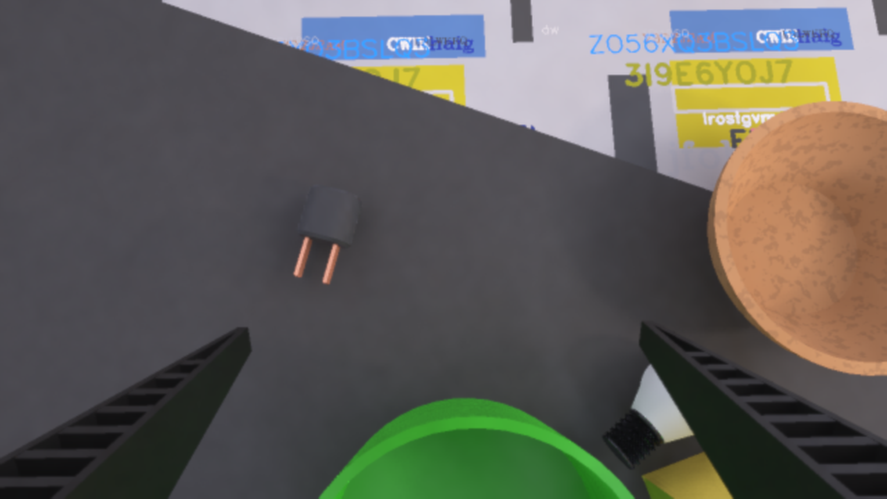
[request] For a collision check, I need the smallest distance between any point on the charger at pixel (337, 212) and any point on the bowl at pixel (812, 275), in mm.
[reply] ~143 millimetres
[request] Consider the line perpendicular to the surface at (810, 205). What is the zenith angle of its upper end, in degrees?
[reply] ~0 deg
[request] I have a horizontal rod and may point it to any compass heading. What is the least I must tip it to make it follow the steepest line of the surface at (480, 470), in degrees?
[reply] ~0 deg
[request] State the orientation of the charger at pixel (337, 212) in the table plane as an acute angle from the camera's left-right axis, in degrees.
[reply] ~76 deg
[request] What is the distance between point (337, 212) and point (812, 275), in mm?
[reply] ~211 millimetres
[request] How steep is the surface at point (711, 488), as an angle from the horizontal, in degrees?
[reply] ~90 deg
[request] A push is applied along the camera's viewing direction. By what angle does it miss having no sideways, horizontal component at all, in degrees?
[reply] ~10 deg
